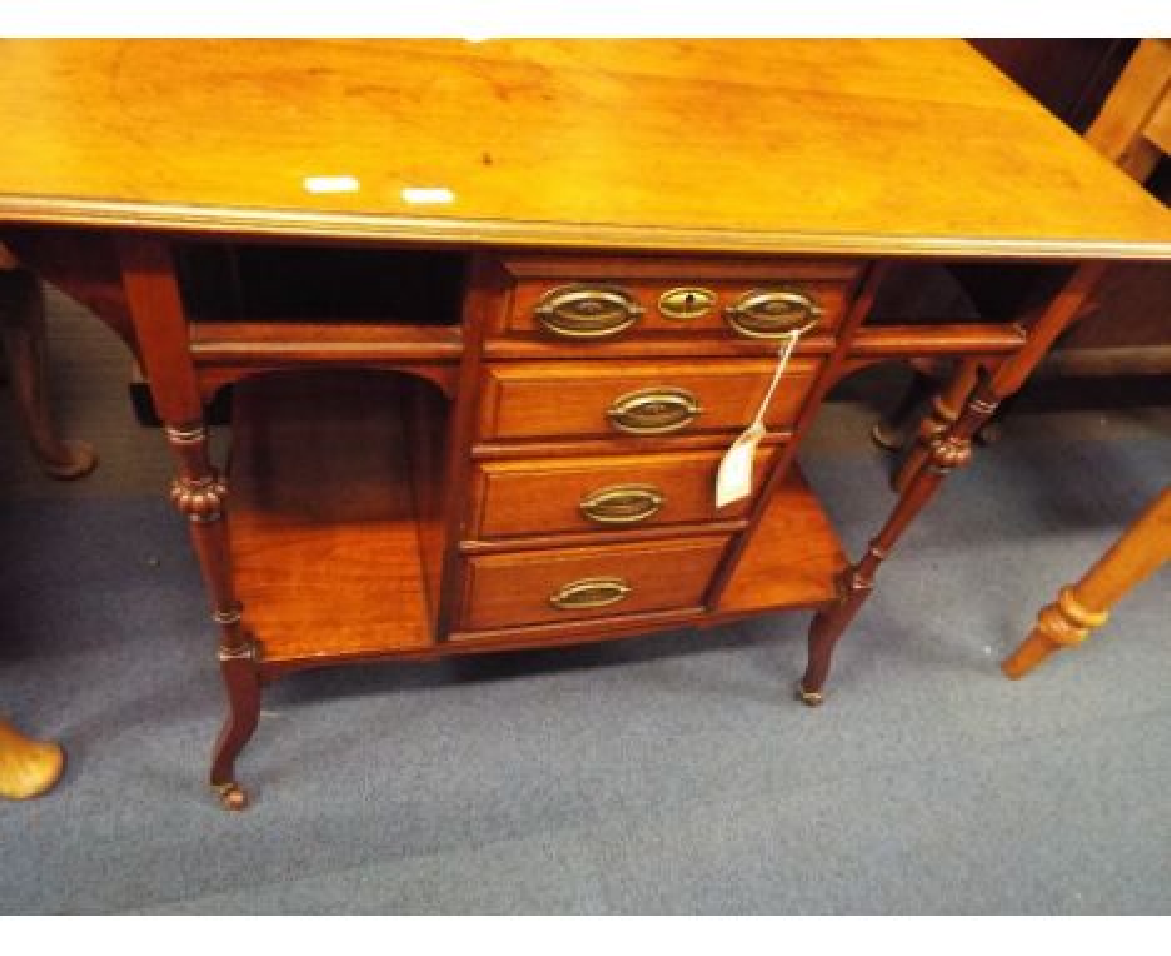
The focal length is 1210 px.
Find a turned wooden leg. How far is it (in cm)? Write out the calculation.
Location: (939, 464)
Edge pixels: (799, 694), (1089, 264)
Apparent span = √((1089 - 799)² + (694 - 264)²) = 519 px
True span ≈ 59.4 cm
Depth = focal length · true span / apparent span = 1210 · 59.4 / 519 = 138.5 cm
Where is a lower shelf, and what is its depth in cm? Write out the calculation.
Location: (371, 534)
Edge pixels: (231, 509), (831, 594)
Apparent span = √((831 - 231)² + (594 - 509)²) = 606 px
True span ≈ 78.1 cm
Depth = focal length · true span / apparent span = 1210 · 78.1 / 606 = 155.9 cm
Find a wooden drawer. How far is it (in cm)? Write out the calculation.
Location: (664, 296)
Edge pixels: (496, 316), (851, 291)
Apparent span = √((851 - 496)² + (316 - 291)²) = 356 px
True span ≈ 32.5 cm
Depth = focal length · true span / apparent span = 1210 · 32.5 / 356 = 110.5 cm
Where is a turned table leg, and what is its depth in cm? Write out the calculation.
Location: (196, 486)
Edge pixels: (141, 236), (246, 802)
Apparent span = √((246 - 141)² + (802 - 236)²) = 576 px
True span ≈ 52.4 cm
Depth = focal length · true span / apparent span = 1210 · 52.4 / 576 = 110.1 cm
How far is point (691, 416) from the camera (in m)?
1.24
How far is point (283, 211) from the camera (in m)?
0.96
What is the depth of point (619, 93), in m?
1.17
